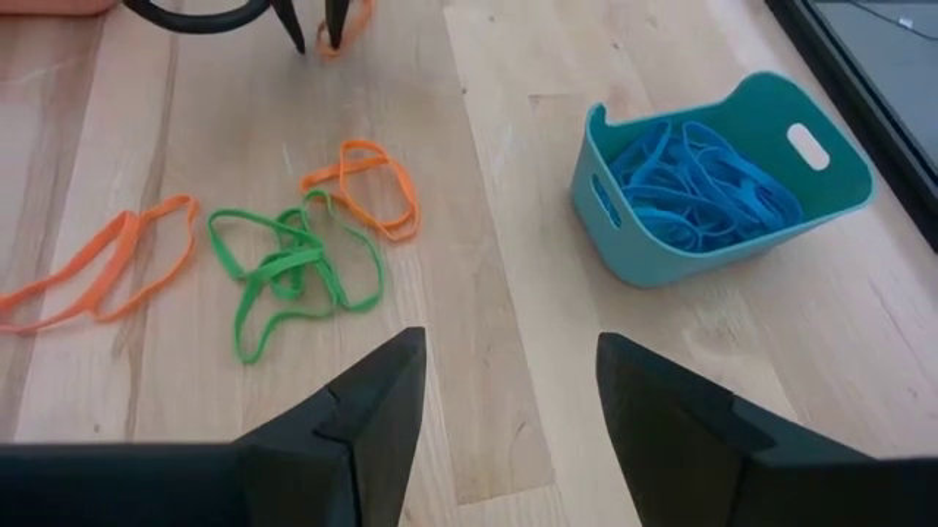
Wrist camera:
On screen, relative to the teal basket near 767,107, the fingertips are lower.
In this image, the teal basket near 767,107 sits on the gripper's right.
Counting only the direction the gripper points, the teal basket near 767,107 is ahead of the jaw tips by 21.8 cm.
